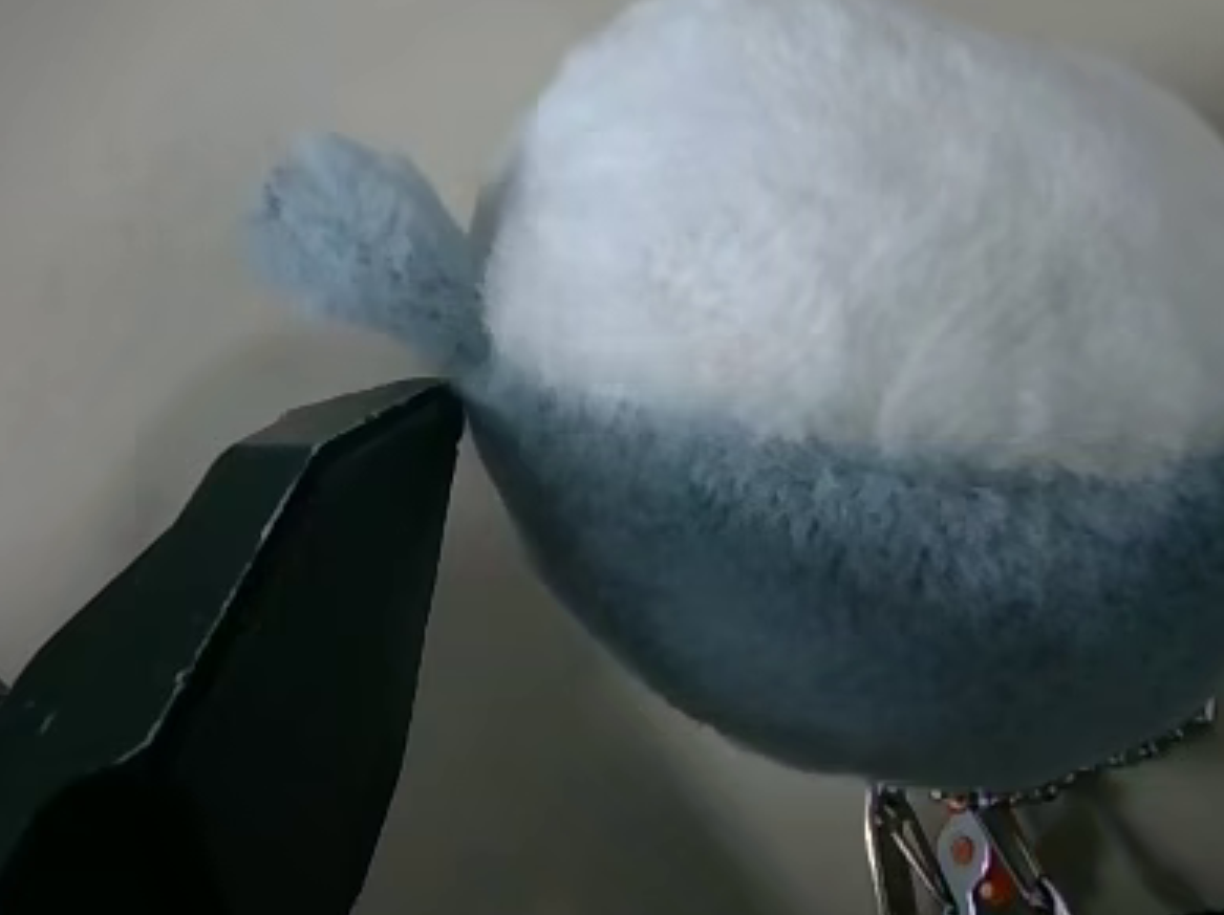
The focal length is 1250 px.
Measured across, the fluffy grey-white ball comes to 66 millimeters.
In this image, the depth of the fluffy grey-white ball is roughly 83 millimeters.
